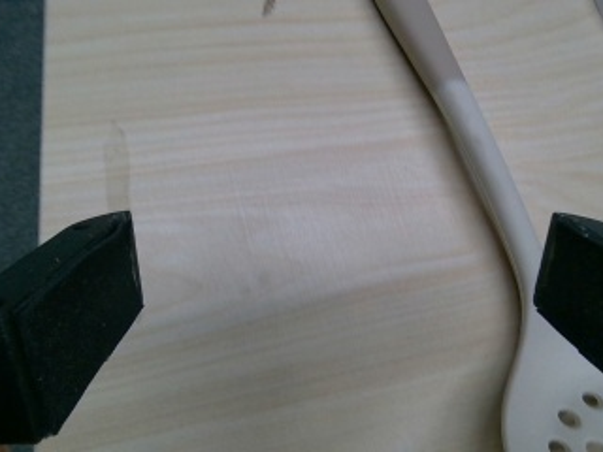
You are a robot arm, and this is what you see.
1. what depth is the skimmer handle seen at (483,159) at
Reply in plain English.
I'd estimate 172 mm.
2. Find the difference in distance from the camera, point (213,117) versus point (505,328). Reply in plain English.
It's 29 mm deeper.
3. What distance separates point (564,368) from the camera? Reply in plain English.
Close to 150 mm.
